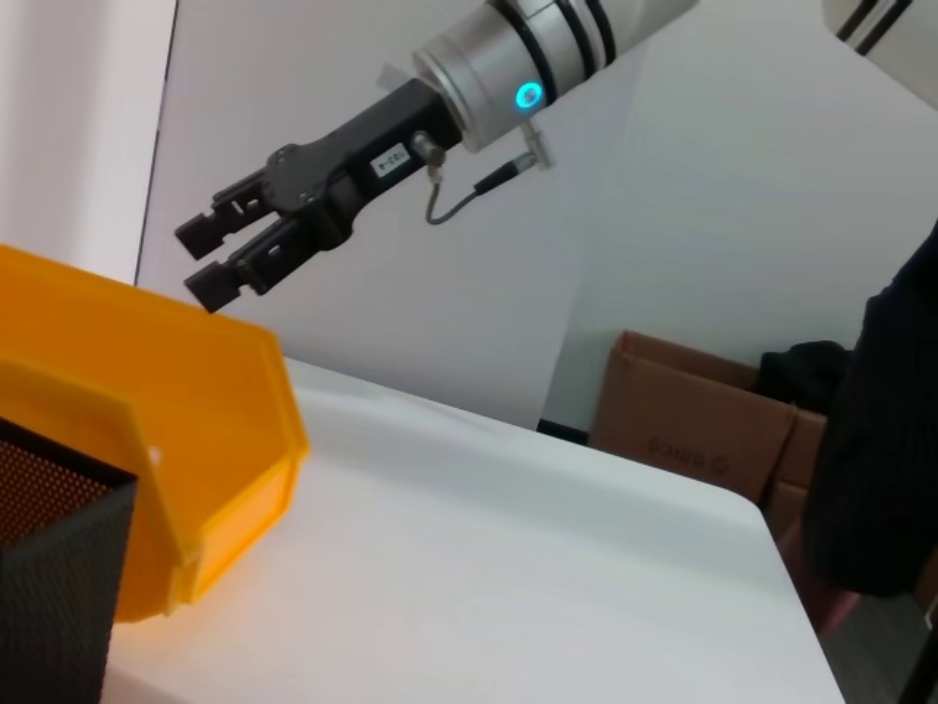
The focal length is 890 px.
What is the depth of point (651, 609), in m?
0.56
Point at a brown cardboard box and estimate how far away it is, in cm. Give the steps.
Position in the image: (679, 411)
Edge pixels: (605, 385), (784, 445)
Apparent span = √((784 − 605)² + (445 − 385)²) = 189 px
Real span ≈ 56.2 cm
Distance from the camera = focal length × real span / apparent span = 890 × 56.2 / 189 = 264.6 cm
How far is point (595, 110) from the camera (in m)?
0.77
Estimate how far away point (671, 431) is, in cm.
270.5
